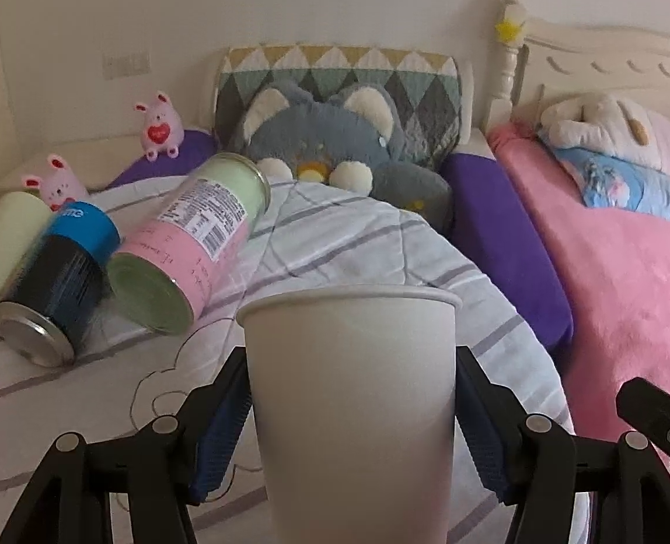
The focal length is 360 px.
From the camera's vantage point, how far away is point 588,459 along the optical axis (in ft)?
0.198

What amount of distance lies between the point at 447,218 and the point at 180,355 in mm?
614

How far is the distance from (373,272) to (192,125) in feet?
3.141

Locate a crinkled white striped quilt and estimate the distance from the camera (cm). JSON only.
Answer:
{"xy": [357, 250], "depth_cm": 28.0}

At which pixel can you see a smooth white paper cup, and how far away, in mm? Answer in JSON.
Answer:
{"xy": [354, 437], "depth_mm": 79}

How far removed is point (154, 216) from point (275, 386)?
0.167 metres

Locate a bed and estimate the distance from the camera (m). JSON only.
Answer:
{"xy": [398, 250], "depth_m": 0.281}

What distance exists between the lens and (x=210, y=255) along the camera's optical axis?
0.693ft

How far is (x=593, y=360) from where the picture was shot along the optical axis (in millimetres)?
400

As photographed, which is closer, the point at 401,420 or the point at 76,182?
the point at 401,420

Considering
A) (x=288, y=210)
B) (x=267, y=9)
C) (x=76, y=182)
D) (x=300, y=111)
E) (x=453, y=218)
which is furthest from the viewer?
(x=267, y=9)

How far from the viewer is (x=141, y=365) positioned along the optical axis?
0.194 m

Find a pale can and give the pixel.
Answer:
(1, 250)

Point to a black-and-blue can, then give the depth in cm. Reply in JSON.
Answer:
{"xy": [59, 291], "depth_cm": 17.5}

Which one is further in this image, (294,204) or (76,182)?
(76,182)

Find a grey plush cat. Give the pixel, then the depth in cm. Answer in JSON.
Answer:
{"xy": [322, 139], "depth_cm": 76.9}

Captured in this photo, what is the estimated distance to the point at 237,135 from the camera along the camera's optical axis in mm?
843

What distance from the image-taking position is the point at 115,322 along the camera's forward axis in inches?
8.55

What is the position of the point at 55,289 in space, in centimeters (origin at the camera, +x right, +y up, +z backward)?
(-17.2, -1.2, -17.3)

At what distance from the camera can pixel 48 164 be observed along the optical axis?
45.9cm

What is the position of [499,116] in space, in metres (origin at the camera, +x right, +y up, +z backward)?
(0.498, 0.469, -0.936)

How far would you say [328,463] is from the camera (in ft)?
0.256

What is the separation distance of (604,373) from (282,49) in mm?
1066
